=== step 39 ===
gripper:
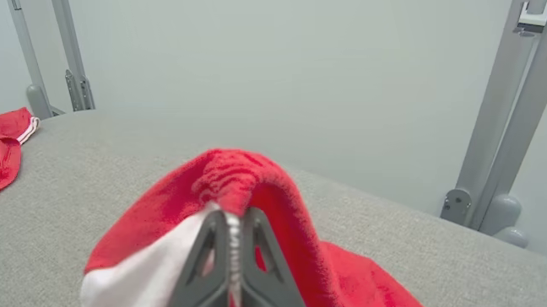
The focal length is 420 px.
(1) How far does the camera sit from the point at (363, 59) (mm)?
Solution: Approximately 674 mm.
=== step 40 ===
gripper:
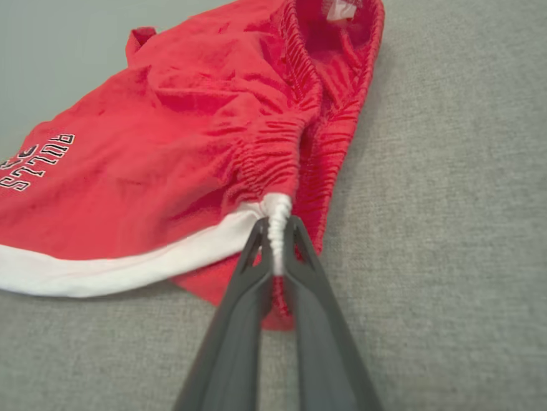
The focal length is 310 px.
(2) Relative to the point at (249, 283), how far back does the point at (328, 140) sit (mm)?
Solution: Approximately 61 mm.
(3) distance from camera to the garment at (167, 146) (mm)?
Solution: Approximately 150 mm.
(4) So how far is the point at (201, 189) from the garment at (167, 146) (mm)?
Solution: Approximately 34 mm.
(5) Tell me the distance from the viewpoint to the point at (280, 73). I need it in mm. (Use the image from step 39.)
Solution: Approximately 767 mm.
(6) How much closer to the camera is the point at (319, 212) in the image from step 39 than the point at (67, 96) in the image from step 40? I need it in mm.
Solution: 399 mm.
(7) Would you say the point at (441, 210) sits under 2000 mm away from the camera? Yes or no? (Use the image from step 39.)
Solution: Yes.
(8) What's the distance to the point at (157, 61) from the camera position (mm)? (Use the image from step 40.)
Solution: Approximately 215 mm.
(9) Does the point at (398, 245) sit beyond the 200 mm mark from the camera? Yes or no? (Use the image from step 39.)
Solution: Yes.
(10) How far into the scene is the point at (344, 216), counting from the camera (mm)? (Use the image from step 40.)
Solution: Approximately 124 mm.
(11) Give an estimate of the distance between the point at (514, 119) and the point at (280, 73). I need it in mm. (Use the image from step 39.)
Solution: Approximately 363 mm.
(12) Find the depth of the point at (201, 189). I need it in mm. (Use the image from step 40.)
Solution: Approximately 134 mm.
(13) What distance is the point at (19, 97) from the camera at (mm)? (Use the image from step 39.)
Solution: Approximately 999 mm.
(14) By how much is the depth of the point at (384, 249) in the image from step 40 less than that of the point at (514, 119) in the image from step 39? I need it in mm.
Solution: 492 mm.
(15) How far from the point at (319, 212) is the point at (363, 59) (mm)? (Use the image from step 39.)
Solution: Approximately 358 mm.
